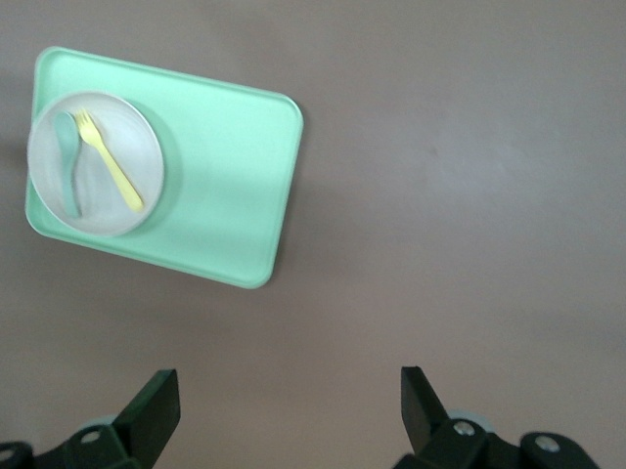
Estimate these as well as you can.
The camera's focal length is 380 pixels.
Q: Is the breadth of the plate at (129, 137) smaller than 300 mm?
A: yes
